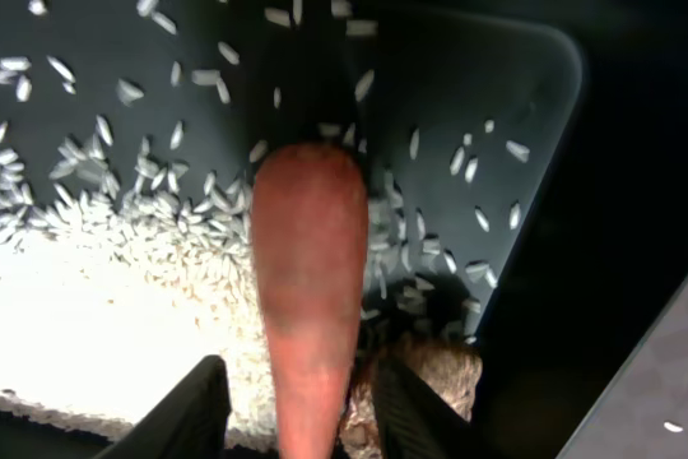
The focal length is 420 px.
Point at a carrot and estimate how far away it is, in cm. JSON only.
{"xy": [310, 211], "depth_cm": 8.7}
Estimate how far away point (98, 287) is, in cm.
13.5
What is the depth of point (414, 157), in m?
0.108
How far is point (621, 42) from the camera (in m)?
0.088
